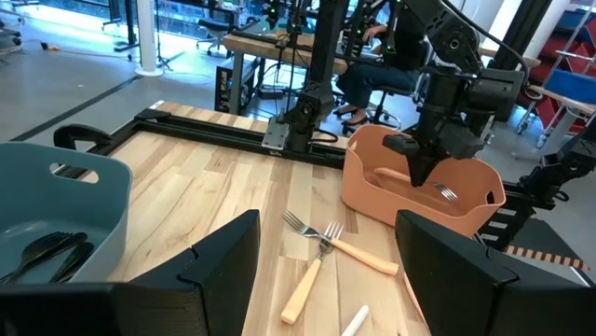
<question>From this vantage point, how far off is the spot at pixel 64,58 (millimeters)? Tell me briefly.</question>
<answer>Approximately 3142 mm.</answer>
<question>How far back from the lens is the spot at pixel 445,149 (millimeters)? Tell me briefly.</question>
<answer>About 494 mm.</answer>
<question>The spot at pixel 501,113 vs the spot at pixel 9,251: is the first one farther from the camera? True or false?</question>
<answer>true</answer>
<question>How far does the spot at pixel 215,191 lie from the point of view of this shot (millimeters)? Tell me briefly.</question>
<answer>541 mm, roughly.</answer>
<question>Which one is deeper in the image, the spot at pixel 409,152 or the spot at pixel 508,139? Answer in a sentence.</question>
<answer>The farther one is the spot at pixel 508,139.</answer>
